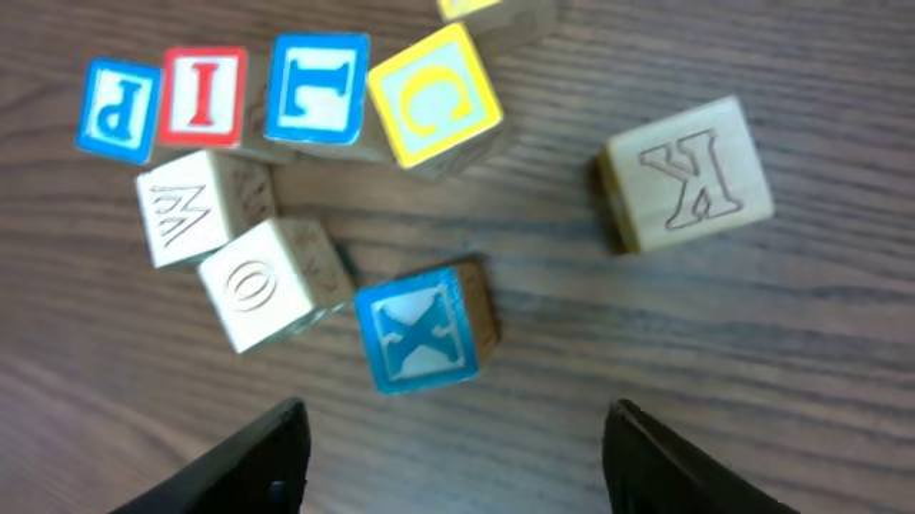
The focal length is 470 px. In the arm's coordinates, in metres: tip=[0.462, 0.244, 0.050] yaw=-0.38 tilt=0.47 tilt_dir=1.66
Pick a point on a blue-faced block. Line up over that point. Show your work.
Blue-faced block: at (431, 336)
Spot straight below the gripper: (492, 360)
Error right in the picture ≈ -0.012 m
Error up in the picture ≈ 0.014 m
Picture right, in the arm's axes = (cos(yaw), sin(yaw)) = (cos(-0.38), sin(-0.38)) = (0.929, -0.371)
Picture up, in the arm's axes = (-sin(yaw), cos(yaw)) = (0.371, 0.929)
Move = error right × picture right + error up × picture up = -0.012 × (0.929, -0.371) + 0.014 × (0.371, 0.929) = (-0.006, 0.017) m
Target = tip + move = (0.462, 0.244) + (-0.006, 0.017) = (0.456, 0.261) m
Length of the move = √((-0.006)² + 0.017²) = 0.018 m
Lined up before the move (within 0.02 m)? 0.018 < 0.02, so yes
